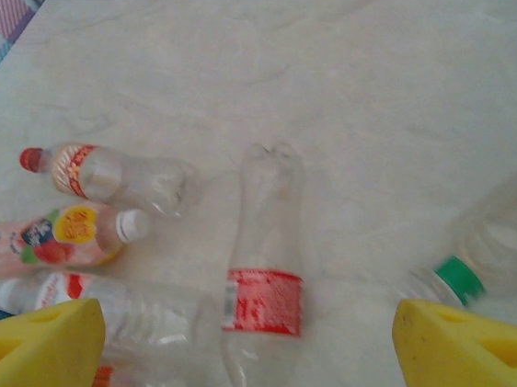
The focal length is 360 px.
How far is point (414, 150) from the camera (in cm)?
34.1
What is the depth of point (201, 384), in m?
0.311
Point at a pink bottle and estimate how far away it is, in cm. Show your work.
Location: (85, 233)
Endpoints: (51, 211), (64, 267)
Apparent size = √((64 - 51)² + (267 - 211)²) = 57 px
True size ≈ 5.7 cm
Depth = focal length · true size / apparent size = 360 · 5.7 / 57 = 36.0 cm
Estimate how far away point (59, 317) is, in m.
0.078
